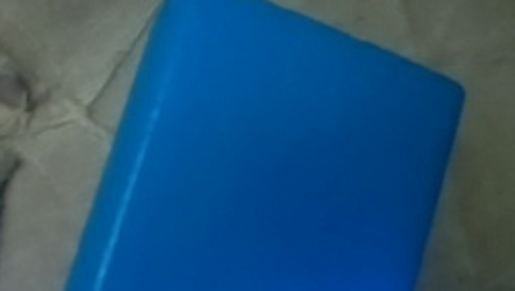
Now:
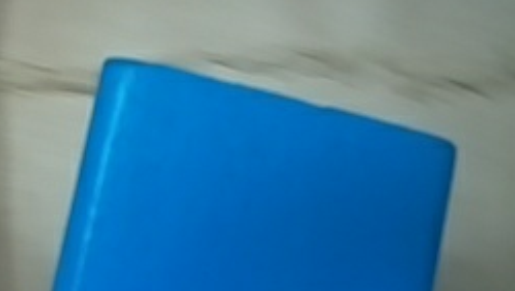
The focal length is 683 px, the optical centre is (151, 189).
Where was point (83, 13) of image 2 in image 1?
out of view
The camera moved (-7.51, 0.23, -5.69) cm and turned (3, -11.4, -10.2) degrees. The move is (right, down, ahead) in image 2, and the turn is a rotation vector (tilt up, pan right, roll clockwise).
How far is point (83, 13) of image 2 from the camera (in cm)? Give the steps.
In image 1: out of view, so can't triangulate
Estimated depth ≈ 15.1 cm
